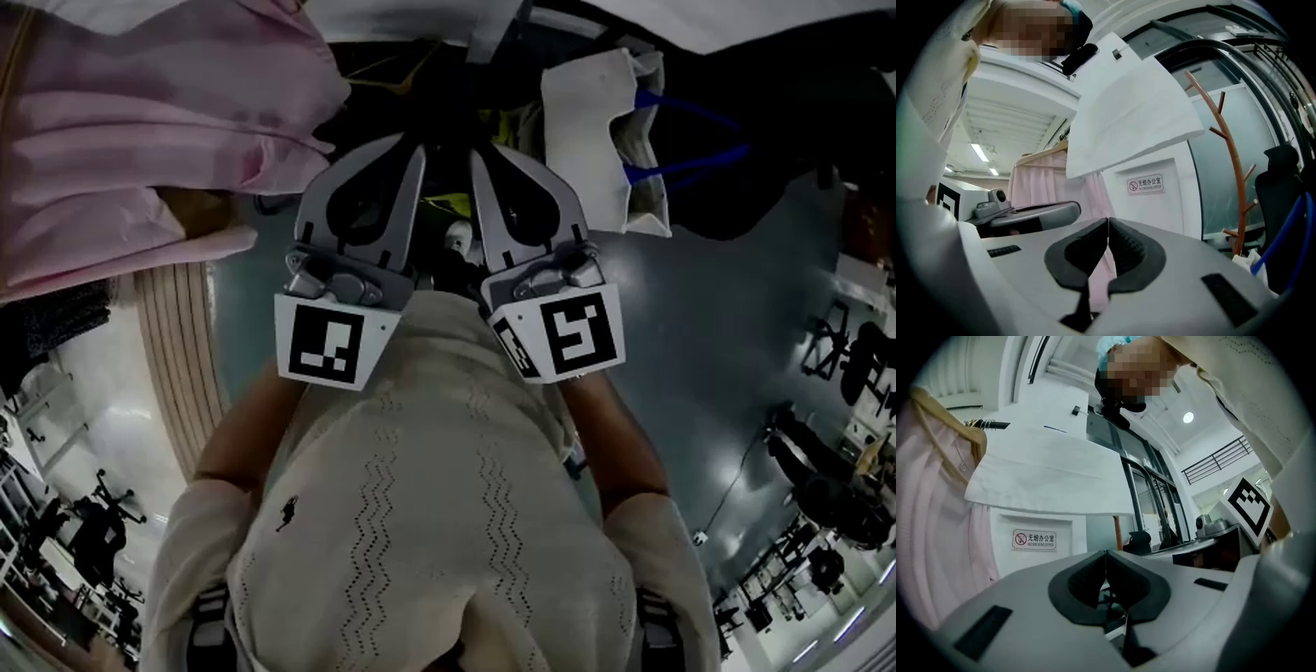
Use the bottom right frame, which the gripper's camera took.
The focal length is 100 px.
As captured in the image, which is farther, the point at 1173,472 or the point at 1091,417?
the point at 1173,472

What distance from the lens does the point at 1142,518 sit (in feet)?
4.611

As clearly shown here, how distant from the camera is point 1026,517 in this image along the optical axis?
458 mm

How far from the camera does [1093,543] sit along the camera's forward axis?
1.017m

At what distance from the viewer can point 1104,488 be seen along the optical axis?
0.290 metres

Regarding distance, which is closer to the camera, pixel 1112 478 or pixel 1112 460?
pixel 1112 478

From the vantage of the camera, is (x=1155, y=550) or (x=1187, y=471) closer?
(x=1155, y=550)

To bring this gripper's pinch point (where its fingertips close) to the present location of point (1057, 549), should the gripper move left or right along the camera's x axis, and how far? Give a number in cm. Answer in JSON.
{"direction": "left", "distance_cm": 28.8}

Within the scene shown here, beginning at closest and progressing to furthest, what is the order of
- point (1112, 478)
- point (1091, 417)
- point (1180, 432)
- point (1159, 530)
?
point (1112, 478), point (1159, 530), point (1091, 417), point (1180, 432)

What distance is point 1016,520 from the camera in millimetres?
442

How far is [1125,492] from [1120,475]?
0.235 feet

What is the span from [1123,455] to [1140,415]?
245.7cm

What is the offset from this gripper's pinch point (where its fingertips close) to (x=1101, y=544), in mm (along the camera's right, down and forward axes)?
(-47, 420, 945)

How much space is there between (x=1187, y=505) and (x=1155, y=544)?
2513 millimetres

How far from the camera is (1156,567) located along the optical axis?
0.199ft

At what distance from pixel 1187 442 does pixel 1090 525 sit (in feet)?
19.791

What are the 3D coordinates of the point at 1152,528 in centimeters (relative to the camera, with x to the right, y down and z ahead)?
(85.1, 46.1, 162.4)

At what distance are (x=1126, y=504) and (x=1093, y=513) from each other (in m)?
0.118

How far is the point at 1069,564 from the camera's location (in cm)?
7.1

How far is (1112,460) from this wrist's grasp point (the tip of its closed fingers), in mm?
335

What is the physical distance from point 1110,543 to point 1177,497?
336.6 cm

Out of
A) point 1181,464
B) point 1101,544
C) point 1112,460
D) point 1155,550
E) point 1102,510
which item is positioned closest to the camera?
point 1102,510

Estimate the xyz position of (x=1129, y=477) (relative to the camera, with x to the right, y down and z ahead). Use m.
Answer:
(0.435, -0.410, 1.655)

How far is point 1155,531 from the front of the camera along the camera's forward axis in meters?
1.646

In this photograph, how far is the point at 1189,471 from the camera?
3.755m

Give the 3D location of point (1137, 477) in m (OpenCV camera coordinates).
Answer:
(0.682, -0.491, 1.958)

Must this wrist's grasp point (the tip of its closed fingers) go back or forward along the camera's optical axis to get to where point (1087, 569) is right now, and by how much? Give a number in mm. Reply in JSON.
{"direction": "back", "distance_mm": 36}
